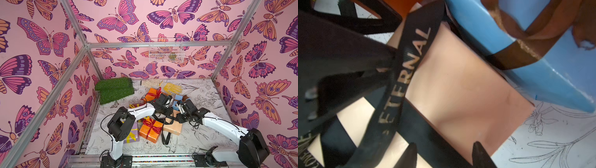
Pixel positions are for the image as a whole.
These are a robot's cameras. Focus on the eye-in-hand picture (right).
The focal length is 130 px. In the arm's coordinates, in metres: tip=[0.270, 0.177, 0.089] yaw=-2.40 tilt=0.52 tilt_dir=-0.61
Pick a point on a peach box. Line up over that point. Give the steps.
Peach box: pixel (463, 86)
Going straight down, the gripper lands at: (447, 140)
Offset right in the picture ~ 0.014 m
Offset up in the picture ~ 0.043 m
Picture right, in the arm's axes = (cos(yaw), sin(yaw)) = (cos(-2.40), sin(-2.40)) = (-0.737, -0.675)
Picture up, in the arm's axes = (-sin(yaw), cos(yaw)) = (0.675, -0.737)
Move = offset right * picture right + offset up * picture up = 0.014 * (-0.737, -0.675) + 0.043 * (0.675, -0.737) = (0.019, -0.041) m
Target = tip + move = (0.270, 0.177) + (0.019, -0.041) = (0.289, 0.136) m
Length of the move = sqrt(0.019**2 + (-0.041)**2) = 0.045 m
Lined up before moving (within 0.02 m)? 0.045 >= 0.02, so no
